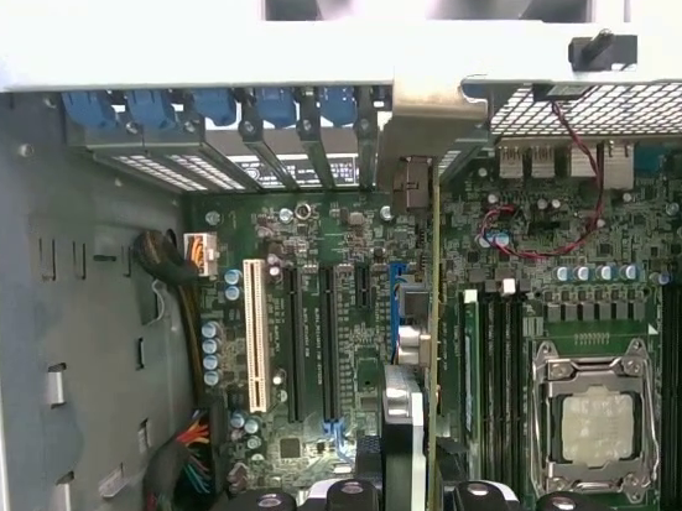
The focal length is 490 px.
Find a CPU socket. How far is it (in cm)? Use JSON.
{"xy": [595, 423], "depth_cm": 28.8}
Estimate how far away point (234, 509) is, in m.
0.10
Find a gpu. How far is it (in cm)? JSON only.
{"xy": [405, 411], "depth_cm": 13.0}
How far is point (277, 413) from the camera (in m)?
0.28
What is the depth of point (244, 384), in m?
0.28
